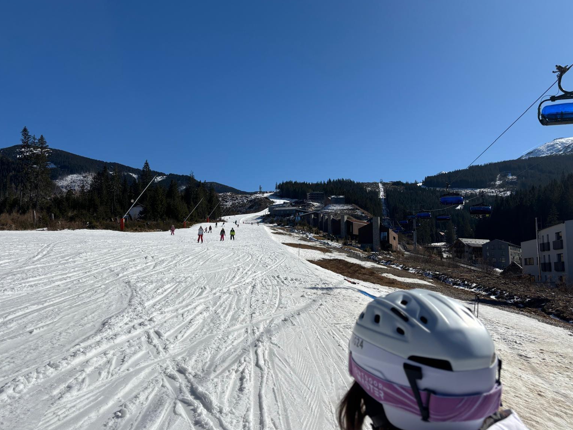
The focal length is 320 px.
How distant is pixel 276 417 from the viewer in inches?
141

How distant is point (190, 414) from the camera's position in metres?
3.53

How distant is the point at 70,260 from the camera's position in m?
11.8

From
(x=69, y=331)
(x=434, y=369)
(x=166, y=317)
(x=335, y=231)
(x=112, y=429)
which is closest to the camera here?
(x=434, y=369)

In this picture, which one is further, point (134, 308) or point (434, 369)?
point (134, 308)

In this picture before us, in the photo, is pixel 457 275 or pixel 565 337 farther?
pixel 457 275

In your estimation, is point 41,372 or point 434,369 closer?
point 434,369

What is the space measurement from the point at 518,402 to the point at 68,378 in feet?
19.9

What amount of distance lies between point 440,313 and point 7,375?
520cm

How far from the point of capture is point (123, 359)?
15.6ft

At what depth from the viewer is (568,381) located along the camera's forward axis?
19.7 feet

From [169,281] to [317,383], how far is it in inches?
293

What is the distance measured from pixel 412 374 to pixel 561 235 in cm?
5348

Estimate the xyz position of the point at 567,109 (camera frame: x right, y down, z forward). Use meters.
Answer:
(7.00, -2.61, 8.10)

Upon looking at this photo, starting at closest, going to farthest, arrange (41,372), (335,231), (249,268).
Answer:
(41,372) < (249,268) < (335,231)

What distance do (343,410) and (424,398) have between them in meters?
0.57

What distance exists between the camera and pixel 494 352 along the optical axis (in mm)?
1598

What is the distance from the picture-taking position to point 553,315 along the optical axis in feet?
43.6

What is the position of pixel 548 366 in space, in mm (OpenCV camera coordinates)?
(5377, 3115, 6671)

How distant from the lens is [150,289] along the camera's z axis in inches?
363

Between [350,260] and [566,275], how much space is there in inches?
1196

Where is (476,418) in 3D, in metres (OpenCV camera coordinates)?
(0.86, 0.92, 1.47)

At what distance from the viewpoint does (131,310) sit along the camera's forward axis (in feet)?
23.4
